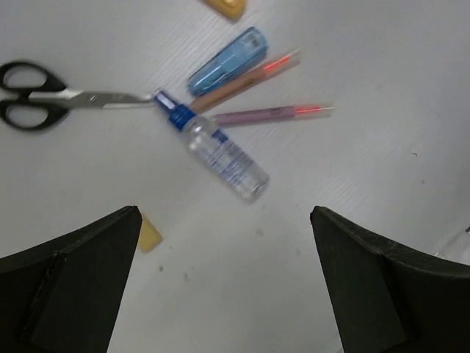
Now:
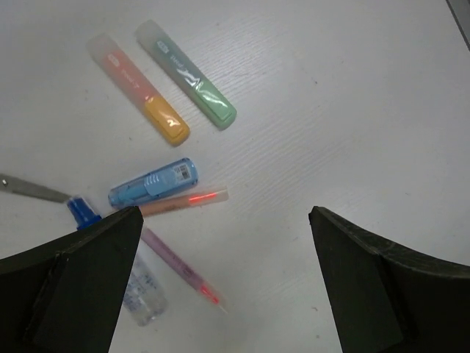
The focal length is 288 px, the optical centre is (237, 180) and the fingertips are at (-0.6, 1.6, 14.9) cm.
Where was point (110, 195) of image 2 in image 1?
[189, 83]
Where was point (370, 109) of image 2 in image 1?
out of view
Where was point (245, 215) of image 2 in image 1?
[321, 76]
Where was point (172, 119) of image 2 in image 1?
out of view
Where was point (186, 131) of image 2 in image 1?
[241, 5]
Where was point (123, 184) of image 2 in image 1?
[199, 68]
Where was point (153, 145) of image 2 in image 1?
[215, 24]
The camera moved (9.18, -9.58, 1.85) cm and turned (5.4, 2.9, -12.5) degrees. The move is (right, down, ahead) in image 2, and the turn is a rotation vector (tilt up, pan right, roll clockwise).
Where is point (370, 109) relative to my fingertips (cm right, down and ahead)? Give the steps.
In image 1: out of view, so can't triangulate
Depth ≈ 30.7 cm
Right of the camera ≈ 14.3 cm
Down from the camera ≈ -7.7 cm
Offset = (right, down, depth) - fingertips = (14.3, -7.7, 30.7) - (-0.6, 1.6, 14.9) = (14.9, -9.3, 15.8) cm
Between the fingers? no
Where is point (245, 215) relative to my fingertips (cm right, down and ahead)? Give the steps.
In image 1: (321, 76)
Lens distortion: small
With the camera's turn undone = (321, 76) rotated by (-5.4, -2.9, 12.5) degrees = (320, 125)
Parallax in y = 125 - 215 = -90 px
Pixels from centre = 125 - 180 = -55 px
Depth = (focal length * move down - pixels from centre * move ahead) / parallax = (288 * (-9.58) - (-55) * 1.85) / (-90) = (-2759.04 - (-101.75)) / (-90) = -2657.29 / (-90) = 29.5 cm
Right of the camera = (x - centre x) * depth / focal length = (245 - 237) * 29.5 / 288 = 0.8 cm
Down from the camera = (y - centre y) * depth / focal length = (215 - 180) * 29.5 / 288 = 3.6 cm
Offset = (right, down, depth) - fingertips = (0.8, 3.6, 29.5) - (-0.6, 1.6, 14.9) = (1.4, 2.0, 14.6) cm
Between the fingers? no
